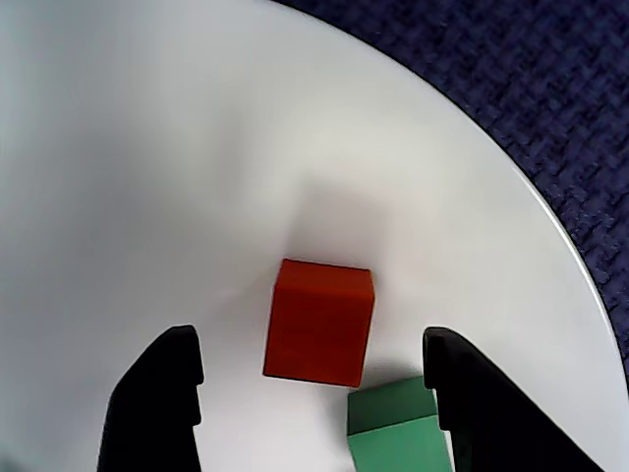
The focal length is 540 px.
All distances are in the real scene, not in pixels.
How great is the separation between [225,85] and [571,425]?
124mm

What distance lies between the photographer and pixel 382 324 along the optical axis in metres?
0.12

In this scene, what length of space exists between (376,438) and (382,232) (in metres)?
0.05

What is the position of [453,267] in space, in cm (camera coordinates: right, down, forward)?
(2.3, 0.8, 12.3)

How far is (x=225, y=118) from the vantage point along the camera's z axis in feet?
0.38

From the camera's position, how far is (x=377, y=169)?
0.12 meters

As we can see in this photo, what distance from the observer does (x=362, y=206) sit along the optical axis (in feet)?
0.40

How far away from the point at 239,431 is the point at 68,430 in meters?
0.06

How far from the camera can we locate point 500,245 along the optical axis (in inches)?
4.85

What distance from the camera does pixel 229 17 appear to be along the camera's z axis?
0.365 ft

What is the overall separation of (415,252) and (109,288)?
7.7cm

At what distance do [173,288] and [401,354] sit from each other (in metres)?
0.06

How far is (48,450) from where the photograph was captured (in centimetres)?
12.8

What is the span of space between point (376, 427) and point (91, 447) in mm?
87

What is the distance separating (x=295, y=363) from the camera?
0.341 ft

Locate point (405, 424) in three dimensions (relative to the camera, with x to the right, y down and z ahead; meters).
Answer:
(0.011, 0.041, 0.110)

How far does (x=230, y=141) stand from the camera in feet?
0.39

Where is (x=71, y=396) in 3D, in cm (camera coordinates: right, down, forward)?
(-8.0, 4.7, 12.6)
